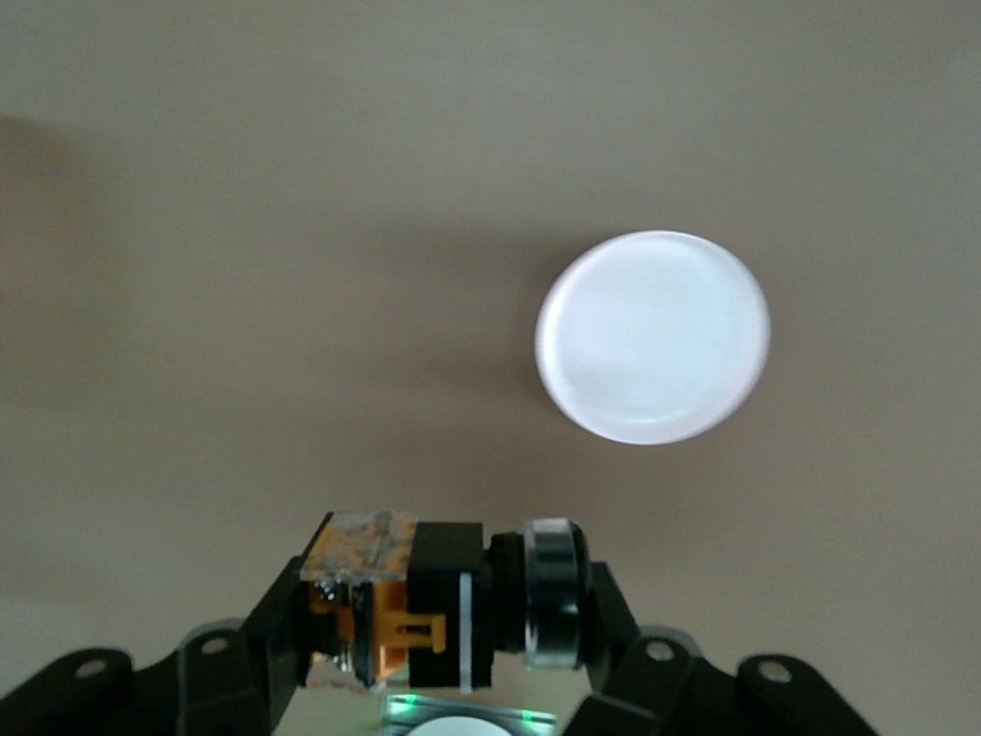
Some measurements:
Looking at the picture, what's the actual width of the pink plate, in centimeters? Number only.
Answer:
19.4
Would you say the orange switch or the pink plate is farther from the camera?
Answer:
pink plate
